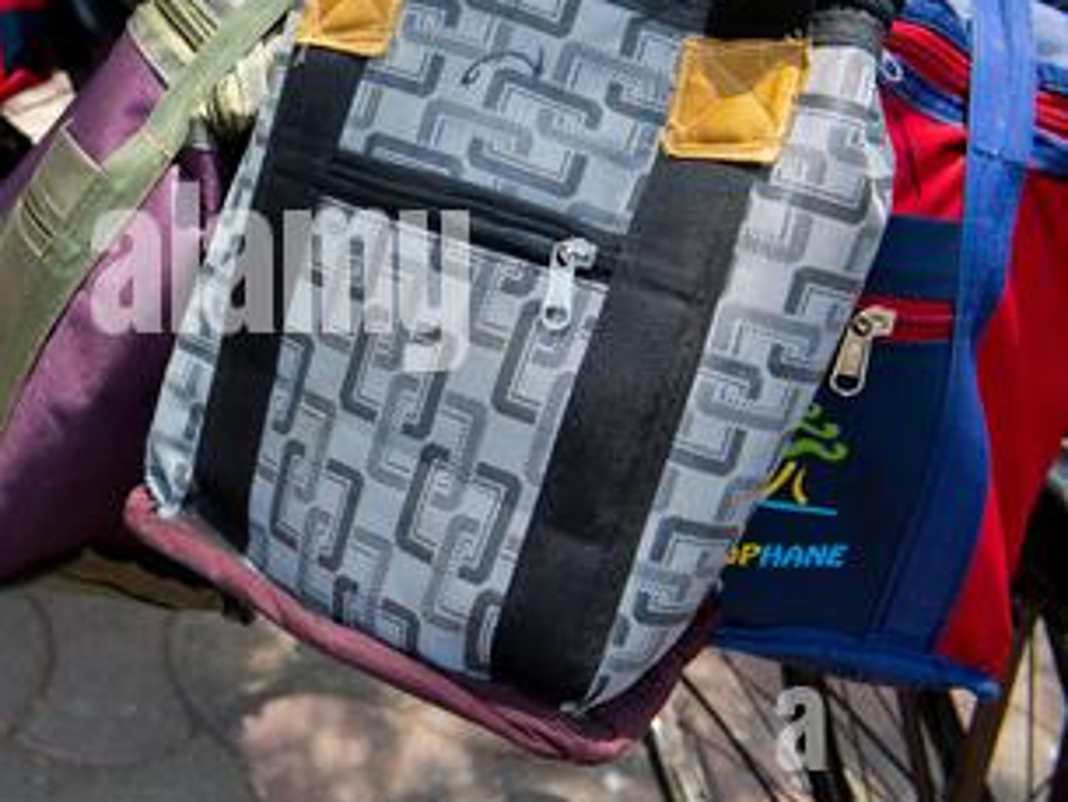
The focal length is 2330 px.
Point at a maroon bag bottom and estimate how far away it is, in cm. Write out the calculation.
Position in the image: (421, 677)
Endpoints: (127, 523), (639, 733)
Apparent size = √((639 − 127)² + (733 − 523)²) = 553 px
Real size ≈ 23.7 cm
Depth = focal length × real size ÷ apparent size = 2330 × 23.7 ÷ 553 = 99.9 cm
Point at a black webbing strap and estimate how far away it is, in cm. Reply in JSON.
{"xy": [649, 348], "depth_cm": 94.4}
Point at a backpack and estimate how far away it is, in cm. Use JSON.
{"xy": [565, 253], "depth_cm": 95.6}
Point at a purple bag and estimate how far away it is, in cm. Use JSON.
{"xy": [50, 295], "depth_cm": 110.9}
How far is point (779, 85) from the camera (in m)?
0.93
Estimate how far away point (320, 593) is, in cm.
103.5
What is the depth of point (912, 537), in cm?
99.8
